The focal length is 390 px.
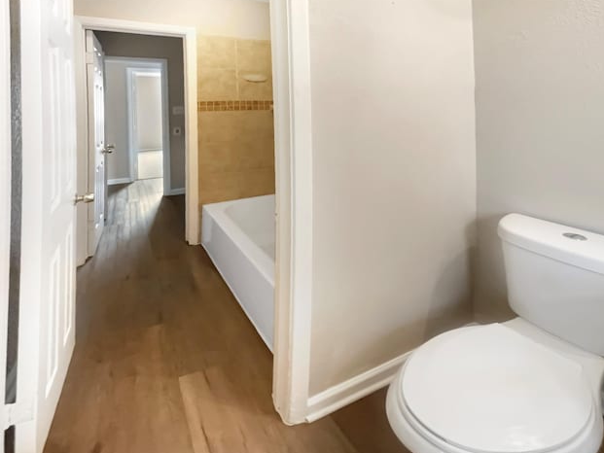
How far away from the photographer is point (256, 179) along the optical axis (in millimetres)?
3629

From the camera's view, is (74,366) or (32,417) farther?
(74,366)

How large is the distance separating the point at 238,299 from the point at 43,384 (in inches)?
50.0

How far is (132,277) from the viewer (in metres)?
2.81

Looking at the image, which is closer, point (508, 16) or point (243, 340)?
point (508, 16)

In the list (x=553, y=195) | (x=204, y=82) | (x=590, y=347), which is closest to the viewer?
(x=590, y=347)

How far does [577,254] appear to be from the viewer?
1.16 meters

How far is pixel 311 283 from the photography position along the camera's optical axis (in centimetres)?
133

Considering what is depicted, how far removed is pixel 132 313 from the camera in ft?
7.49

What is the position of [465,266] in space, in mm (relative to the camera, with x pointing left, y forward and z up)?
(-764, 1803, -189)

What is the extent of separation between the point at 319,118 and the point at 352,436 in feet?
3.72

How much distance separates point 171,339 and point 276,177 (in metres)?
1.20

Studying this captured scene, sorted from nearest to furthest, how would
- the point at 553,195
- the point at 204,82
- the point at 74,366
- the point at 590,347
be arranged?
the point at 590,347 < the point at 553,195 < the point at 74,366 < the point at 204,82

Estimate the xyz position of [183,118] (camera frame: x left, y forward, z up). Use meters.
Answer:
(1.70, 5.53, 1.55)

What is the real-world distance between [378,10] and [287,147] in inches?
23.0

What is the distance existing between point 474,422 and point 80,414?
1.41m

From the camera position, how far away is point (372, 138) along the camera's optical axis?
138 centimetres

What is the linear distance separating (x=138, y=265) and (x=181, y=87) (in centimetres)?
329

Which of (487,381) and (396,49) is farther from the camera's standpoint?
(396,49)

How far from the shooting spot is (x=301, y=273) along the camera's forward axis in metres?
1.29

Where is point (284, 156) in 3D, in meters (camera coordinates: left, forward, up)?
(0.06, 1.24, 0.22)

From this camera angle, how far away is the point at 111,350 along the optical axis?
1.91 metres

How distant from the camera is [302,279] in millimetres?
1302
